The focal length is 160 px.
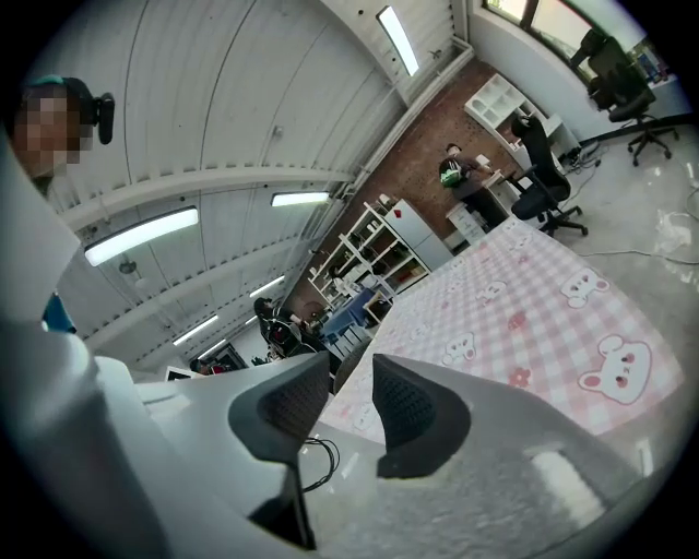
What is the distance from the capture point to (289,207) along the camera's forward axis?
290.5 cm

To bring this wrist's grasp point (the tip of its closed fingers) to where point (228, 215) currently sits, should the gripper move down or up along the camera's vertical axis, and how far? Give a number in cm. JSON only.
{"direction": "up", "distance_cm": 85.3}

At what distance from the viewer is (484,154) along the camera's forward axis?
2.058 meters

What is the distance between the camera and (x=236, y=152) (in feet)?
4.345

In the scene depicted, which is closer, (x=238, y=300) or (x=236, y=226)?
(x=236, y=226)

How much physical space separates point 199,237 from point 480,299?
9.400 ft

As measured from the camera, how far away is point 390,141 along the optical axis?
8.384 ft

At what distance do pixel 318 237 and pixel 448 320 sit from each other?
441.7cm

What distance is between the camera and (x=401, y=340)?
0.518m

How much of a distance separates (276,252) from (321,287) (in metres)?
1.753

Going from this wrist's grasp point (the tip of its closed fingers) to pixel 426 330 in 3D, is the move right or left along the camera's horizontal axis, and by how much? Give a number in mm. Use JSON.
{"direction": "right", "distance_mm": 235}

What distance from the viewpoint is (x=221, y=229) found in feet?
6.658

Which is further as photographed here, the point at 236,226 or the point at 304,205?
the point at 304,205

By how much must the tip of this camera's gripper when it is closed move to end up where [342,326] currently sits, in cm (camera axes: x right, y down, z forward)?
(-11.3, 75.2, 225.2)

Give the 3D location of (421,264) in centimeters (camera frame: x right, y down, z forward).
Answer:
(132.9, -14.5, 296.7)

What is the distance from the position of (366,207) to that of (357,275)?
1.610m

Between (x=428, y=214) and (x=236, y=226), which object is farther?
(x=428, y=214)

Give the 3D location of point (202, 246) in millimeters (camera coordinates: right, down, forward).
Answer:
(-2182, -387, 1941)

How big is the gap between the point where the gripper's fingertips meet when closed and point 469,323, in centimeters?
36.5

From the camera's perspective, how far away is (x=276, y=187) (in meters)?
2.227

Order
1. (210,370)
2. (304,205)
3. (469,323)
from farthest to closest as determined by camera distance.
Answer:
(304,205)
(210,370)
(469,323)

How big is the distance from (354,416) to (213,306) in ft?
15.129

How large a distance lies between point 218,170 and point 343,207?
2952 mm

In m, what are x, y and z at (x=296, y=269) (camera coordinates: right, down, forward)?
(-1.820, -0.112, 5.403)

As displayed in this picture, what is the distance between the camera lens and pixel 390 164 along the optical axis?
3.020 m

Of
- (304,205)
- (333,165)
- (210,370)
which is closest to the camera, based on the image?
(210,370)

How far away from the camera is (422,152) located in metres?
2.618
